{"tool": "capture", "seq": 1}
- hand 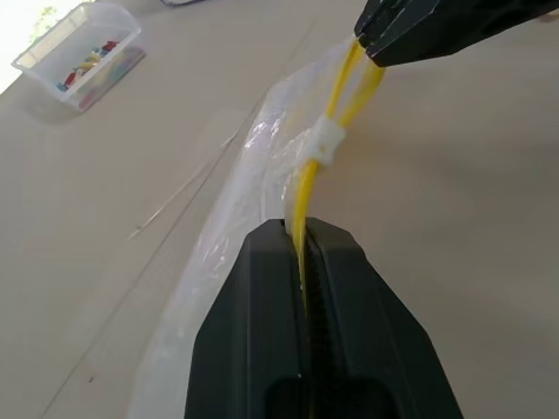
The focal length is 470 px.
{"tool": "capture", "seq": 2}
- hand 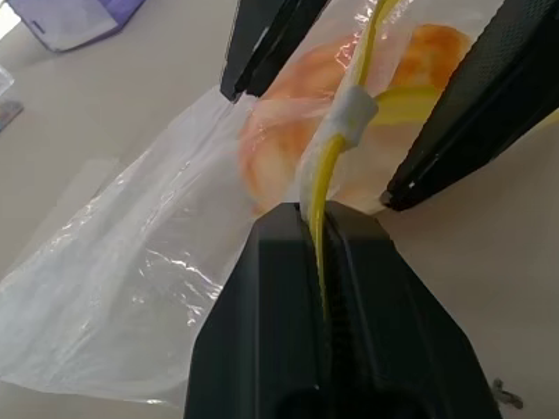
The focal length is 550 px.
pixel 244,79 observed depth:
9.7 cm
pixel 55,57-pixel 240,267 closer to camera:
pixel 240,267
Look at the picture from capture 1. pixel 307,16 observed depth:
33.8 cm
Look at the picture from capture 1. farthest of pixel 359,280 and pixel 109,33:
pixel 109,33
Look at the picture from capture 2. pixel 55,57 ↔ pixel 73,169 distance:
21.2 cm
